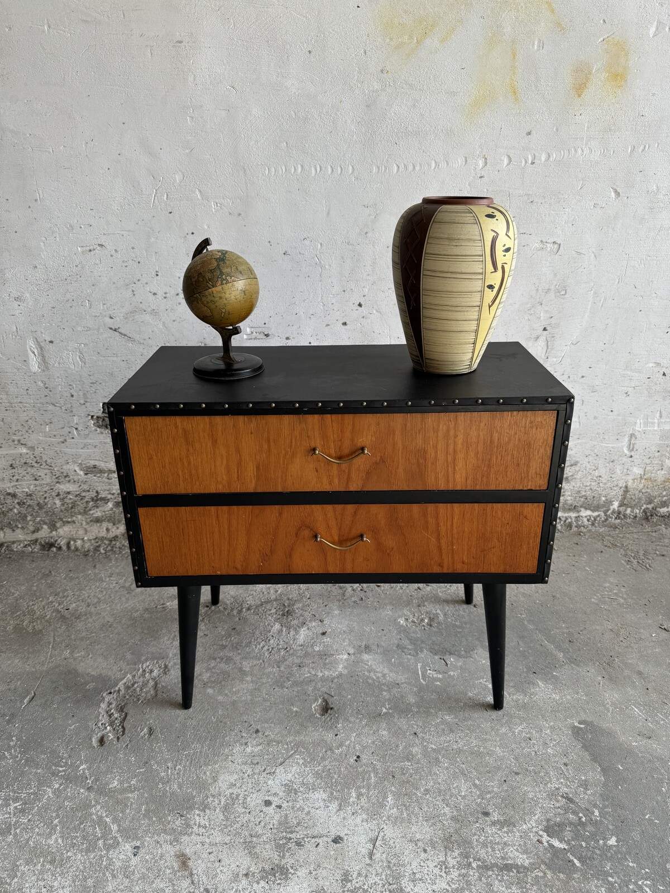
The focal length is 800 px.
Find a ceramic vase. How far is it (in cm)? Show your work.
Pixel: (451, 278)
Edges: (440, 374), (462, 196)
Apparent size = √((462 - 440)² + (374 - 196)²) = 179 px
True size ≈ 30.3 cm
Distance = focal length · true size / apparent size = 800 · 30.3 / 179 = 135.4 cm
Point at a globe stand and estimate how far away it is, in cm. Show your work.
Pixel: (227, 361)
Edges: (193, 365), (258, 356)
Apparent size = √((258 - 193)² + (365 - 356)²) = 66 px
True size ≈ 12.1 cm
Distance = focal length · true size / apparent size = 800 · 12.1 / 66 = 146.7 cm
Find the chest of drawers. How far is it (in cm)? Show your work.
Pixel: (339, 475)
Edges: (121, 479), (561, 471)
Apparent size = √((561 - 121)² + (479 - 471)²) = 440 px
True size ≈ 76.0 cm
Distance = focal length · true size / apparent size = 800 · 76.0 / 440 = 138.2 cm
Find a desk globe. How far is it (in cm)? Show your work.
Pixel: (223, 307)
Edges: (208, 238), (230, 379)
Apparent size = √((230 - 208)² + (379 - 238)²) = 143 px
True size ≈ 24.8 cm
Distance = focal length · true size / apparent size = 800 · 24.8 / 143 = 138.7 cm
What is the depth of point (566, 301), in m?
1.937
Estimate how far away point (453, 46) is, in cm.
170.2
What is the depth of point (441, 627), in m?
1.792
